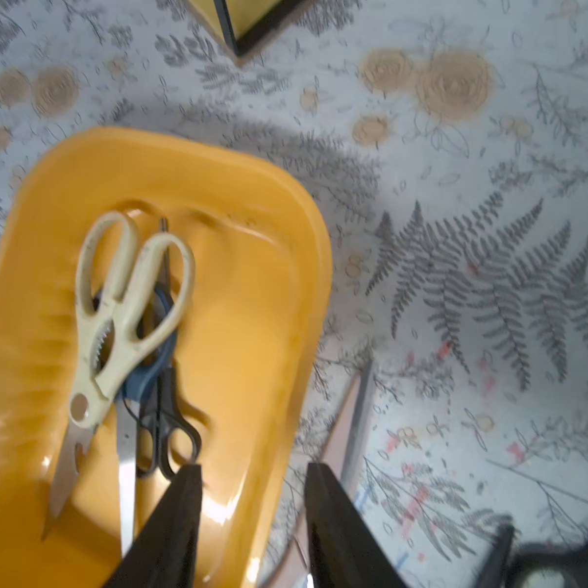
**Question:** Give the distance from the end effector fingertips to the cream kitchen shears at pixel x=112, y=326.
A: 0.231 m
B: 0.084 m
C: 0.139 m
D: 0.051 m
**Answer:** C

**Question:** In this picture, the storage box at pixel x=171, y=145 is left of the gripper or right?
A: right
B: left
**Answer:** B

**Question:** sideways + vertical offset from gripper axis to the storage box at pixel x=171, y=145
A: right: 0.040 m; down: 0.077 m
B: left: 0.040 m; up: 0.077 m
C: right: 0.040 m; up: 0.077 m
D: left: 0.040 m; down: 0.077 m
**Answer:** B

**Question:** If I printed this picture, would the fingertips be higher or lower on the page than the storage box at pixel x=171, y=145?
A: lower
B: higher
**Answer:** A

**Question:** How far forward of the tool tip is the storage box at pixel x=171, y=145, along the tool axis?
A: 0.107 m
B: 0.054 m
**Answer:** A

